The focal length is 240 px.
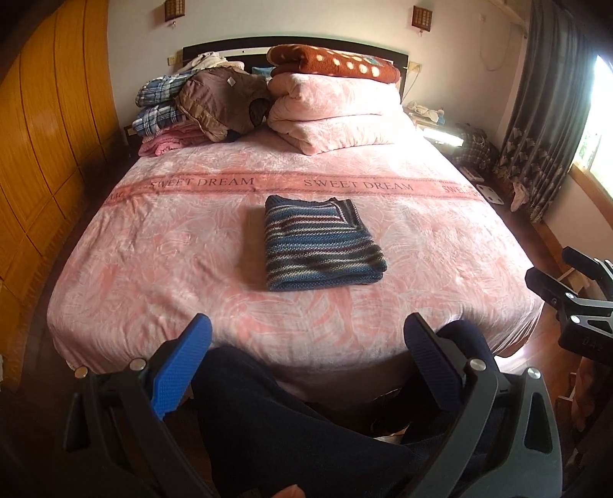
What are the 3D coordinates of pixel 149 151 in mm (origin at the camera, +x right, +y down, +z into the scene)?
(-809, -511, 925)

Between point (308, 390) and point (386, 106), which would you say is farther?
point (386, 106)

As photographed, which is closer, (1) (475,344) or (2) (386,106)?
(1) (475,344)

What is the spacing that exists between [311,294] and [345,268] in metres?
0.089

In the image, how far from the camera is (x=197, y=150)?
91.5 cm

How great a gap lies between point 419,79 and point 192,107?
2.029 m

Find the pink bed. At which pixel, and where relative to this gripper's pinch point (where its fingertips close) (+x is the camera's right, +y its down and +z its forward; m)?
(153, 245), offset (-0.413, -0.051, 0.407)

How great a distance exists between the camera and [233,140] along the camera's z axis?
975mm

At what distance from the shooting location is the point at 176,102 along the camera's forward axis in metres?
0.784

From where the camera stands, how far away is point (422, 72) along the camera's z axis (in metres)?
1.549

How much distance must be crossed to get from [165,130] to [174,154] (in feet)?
0.524

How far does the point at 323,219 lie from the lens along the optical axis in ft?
1.847

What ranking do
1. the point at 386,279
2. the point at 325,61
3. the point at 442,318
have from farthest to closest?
1. the point at 325,61
2. the point at 386,279
3. the point at 442,318

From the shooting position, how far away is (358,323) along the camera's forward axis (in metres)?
0.445

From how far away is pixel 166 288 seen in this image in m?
0.456

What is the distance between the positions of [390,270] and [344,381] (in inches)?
11.28

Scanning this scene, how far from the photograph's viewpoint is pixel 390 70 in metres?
0.815

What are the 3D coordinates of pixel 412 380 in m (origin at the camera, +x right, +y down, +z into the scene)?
(0.265, 0.323, 0.488)
